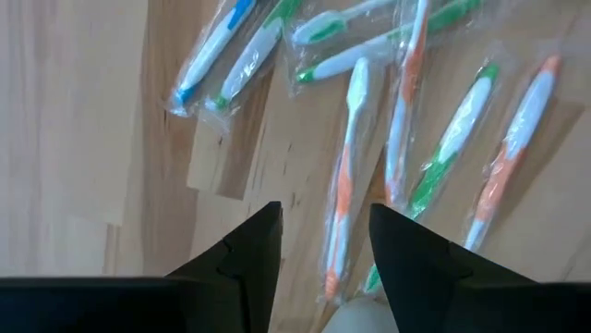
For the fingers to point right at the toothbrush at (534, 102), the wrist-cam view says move up.
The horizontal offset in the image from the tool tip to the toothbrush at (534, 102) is 0.150 metres right.
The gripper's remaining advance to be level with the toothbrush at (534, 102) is 0.108 metres.
